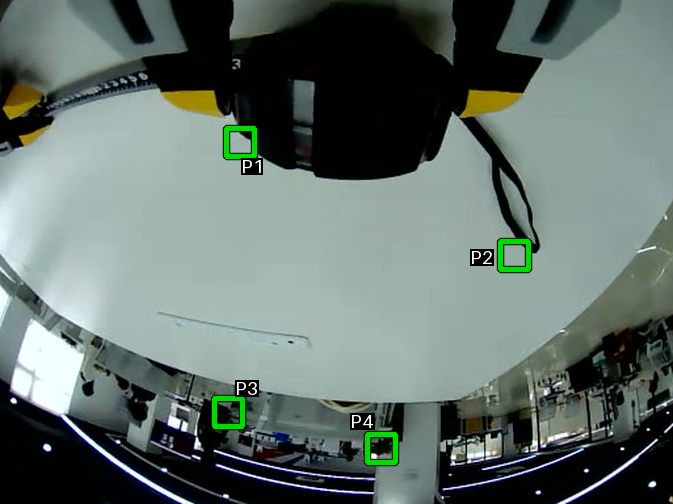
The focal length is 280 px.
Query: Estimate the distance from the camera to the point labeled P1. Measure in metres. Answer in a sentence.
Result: The depth is 0.17 m.
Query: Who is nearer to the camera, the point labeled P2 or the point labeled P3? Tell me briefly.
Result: Closer: the point labeled P2
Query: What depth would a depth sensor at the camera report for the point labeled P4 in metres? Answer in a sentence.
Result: The point labeled P4 sits about 2.70 m away.
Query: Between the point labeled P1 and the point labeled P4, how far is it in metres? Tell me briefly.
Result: Roughly 3.58 m in a straight line.
